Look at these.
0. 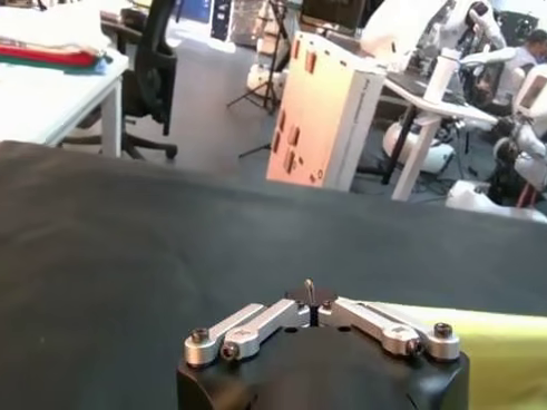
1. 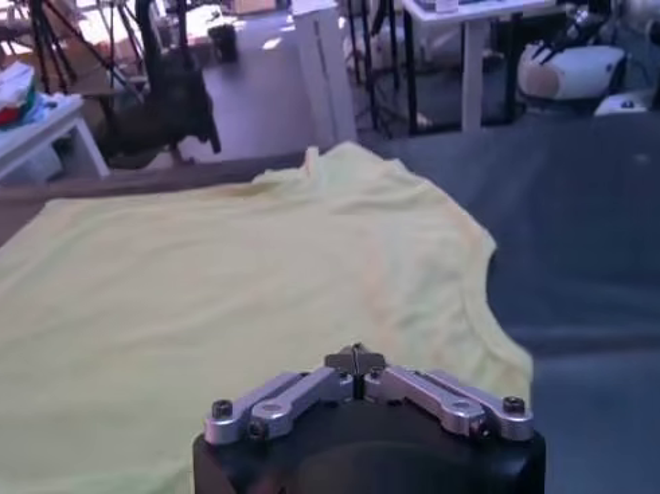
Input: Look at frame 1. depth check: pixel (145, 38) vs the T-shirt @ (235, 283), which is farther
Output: pixel (145, 38)
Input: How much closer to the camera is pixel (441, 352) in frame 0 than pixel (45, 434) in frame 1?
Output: 16.5 centimeters
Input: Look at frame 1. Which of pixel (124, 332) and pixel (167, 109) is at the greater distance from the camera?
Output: pixel (167, 109)
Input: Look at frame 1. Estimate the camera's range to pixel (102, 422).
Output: about 31.9 centimeters
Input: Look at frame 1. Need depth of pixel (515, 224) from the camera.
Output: about 43.7 centimeters
